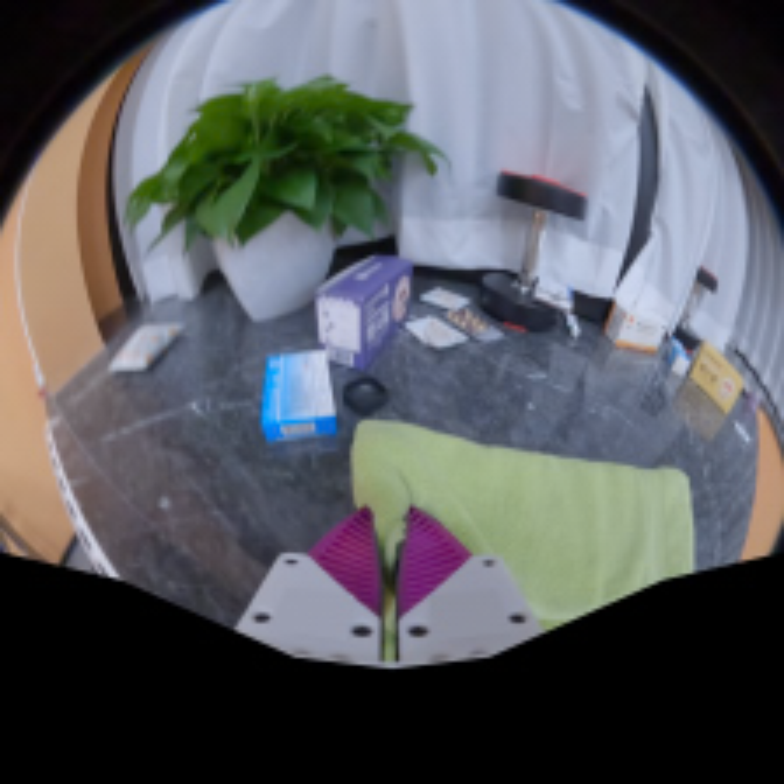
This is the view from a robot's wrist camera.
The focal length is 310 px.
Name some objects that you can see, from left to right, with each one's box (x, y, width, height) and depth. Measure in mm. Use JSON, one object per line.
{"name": "white packet", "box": [108, 322, 74, 52], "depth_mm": 368}
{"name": "blue box", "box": [262, 350, 74, 91], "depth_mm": 298}
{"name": "purple box", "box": [315, 256, 98, 115], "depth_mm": 336}
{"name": "small black dish", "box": [343, 378, 45, 38], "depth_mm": 337}
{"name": "white packet", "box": [406, 315, 63, 35], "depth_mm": 454}
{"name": "white packet", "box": [420, 287, 49, 25], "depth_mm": 552}
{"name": "pill blister pack", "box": [448, 308, 56, 35], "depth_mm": 496}
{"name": "black lamp", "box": [480, 172, 108, 160], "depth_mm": 479}
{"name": "white packet", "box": [536, 280, 38, 32], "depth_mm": 452}

